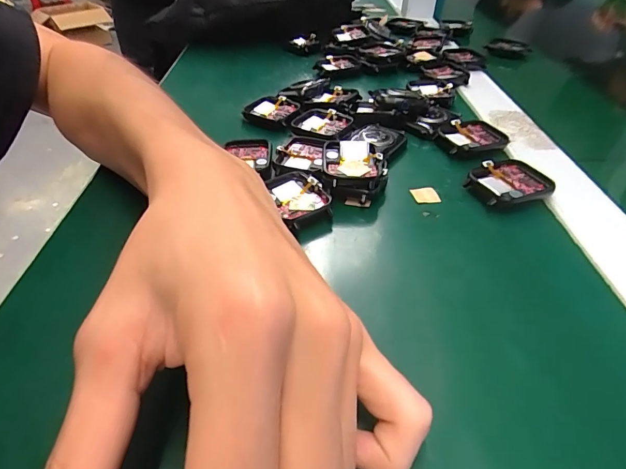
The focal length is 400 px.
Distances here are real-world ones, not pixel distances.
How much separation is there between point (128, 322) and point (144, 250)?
0.02 metres

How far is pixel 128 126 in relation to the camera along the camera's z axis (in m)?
0.20

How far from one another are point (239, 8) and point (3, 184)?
1.59m

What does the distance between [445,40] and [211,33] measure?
0.28 metres

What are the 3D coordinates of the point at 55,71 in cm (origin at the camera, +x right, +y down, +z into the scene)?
(-18.7, -11.8, 27.7)

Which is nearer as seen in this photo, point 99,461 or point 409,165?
point 99,461

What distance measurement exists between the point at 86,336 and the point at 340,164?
0.584ft

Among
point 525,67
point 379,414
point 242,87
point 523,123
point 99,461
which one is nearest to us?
point 99,461

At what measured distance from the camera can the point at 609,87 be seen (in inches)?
50.66

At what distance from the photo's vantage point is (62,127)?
0.29 meters

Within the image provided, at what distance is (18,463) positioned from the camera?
14.1 cm

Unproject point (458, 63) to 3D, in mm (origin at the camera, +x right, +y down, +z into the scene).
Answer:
(149, -175, 409)

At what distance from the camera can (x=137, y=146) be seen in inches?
7.55

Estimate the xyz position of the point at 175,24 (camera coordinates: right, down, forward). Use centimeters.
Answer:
(-17.6, -26.9, 49.4)

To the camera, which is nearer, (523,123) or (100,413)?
(100,413)

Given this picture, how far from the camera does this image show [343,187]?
242mm

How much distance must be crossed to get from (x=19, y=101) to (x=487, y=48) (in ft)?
1.56

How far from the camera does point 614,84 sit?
4.157 feet

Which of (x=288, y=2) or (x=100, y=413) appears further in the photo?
(x=288, y=2)

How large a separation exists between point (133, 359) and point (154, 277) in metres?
0.02

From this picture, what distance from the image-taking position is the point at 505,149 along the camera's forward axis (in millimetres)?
289

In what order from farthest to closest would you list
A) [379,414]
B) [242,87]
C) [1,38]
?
[242,87], [1,38], [379,414]

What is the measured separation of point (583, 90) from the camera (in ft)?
4.30
